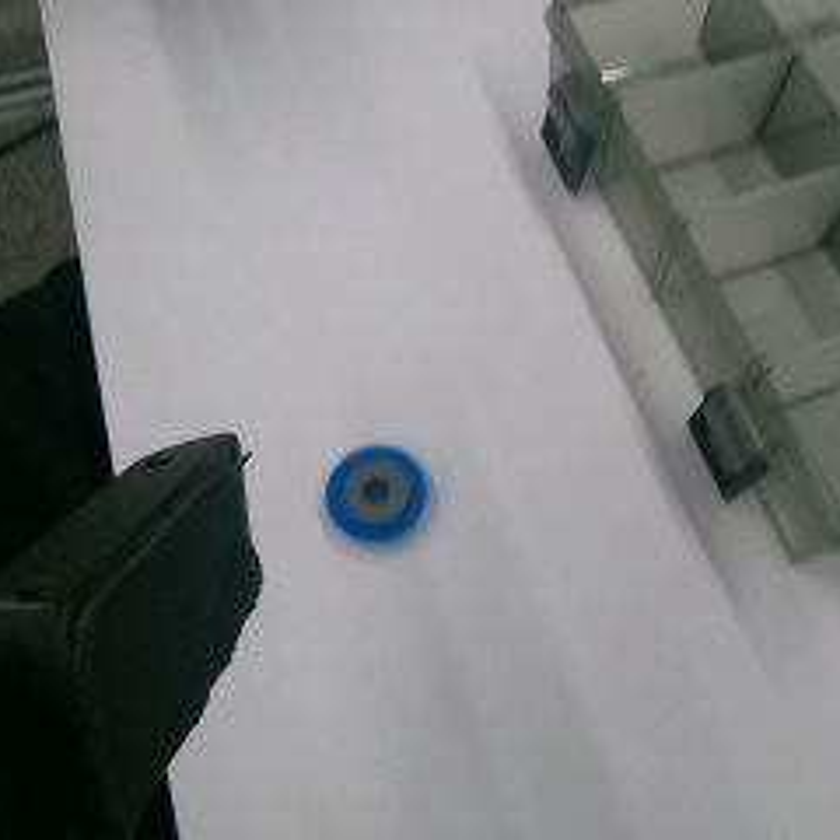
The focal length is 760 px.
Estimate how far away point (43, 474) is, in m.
0.28
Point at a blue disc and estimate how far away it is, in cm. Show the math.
Position in the image: (379, 484)
Edge pixels: (327, 493), (425, 493)
Size in the image = 425 - 327 = 98 px
Physical size ≈ 2.8 cm
Distance from the camera = focal length · physical size / size in the image = 760 · 2.8 / 98 = 21.7 cm
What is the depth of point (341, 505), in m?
0.21
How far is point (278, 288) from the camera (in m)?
0.25
